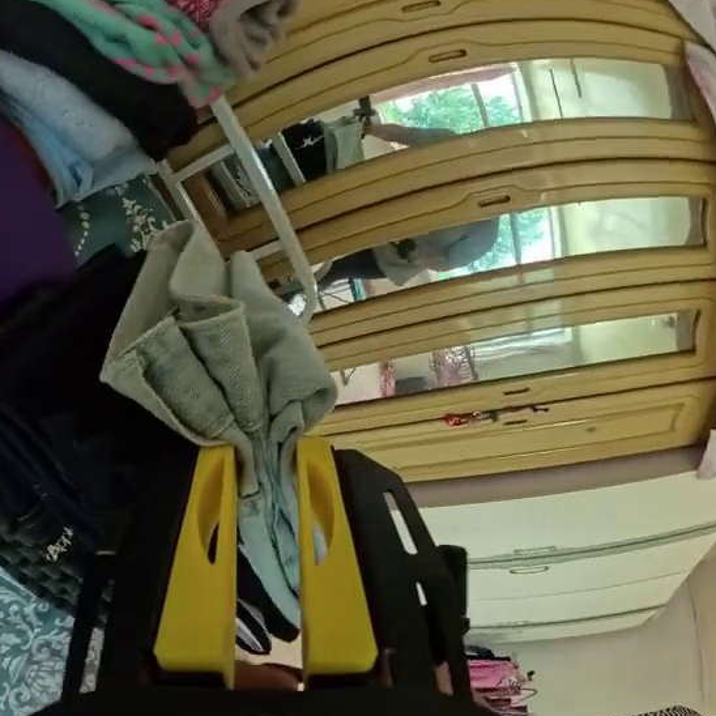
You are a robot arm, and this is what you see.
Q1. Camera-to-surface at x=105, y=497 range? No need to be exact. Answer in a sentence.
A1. Seen from the camera, the surface at x=105, y=497 lies at a depth of 16 cm.

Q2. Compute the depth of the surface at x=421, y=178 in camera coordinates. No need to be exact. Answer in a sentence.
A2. The distance from the camera to the surface at x=421, y=178 comes out to 94 cm.

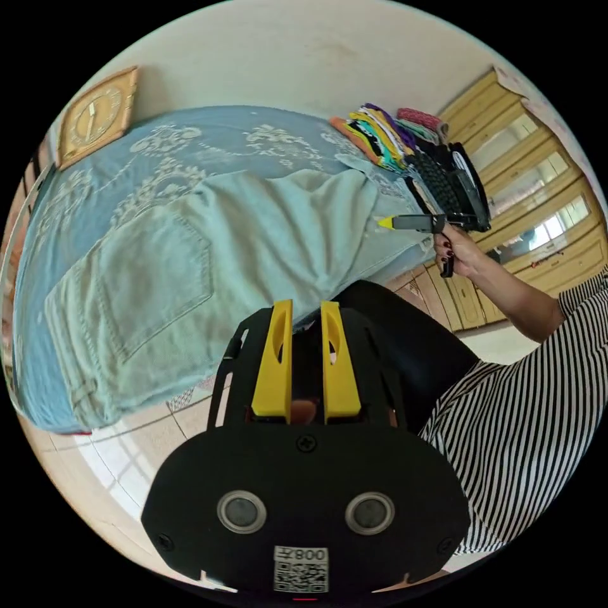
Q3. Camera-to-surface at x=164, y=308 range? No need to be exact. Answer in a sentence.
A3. Seen from the camera, the surface at x=164, y=308 lies at a depth of 18 cm.

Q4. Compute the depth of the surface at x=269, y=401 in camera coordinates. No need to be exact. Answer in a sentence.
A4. The distance from the camera to the surface at x=269, y=401 comes out to 6 cm.

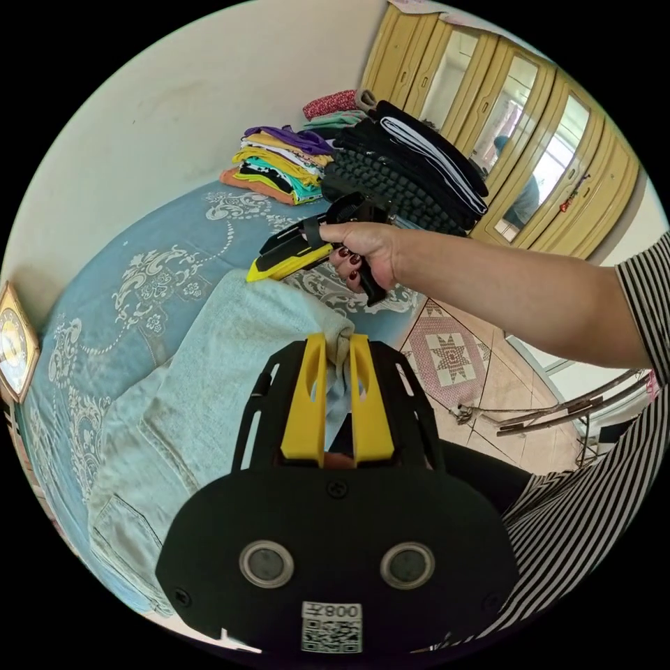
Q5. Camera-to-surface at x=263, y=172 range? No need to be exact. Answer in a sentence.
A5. Seen from the camera, the surface at x=263, y=172 lies at a depth of 49 cm.

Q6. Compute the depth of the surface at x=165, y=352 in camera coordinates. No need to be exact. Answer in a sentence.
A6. The distance from the camera to the surface at x=165, y=352 comes out to 28 cm.

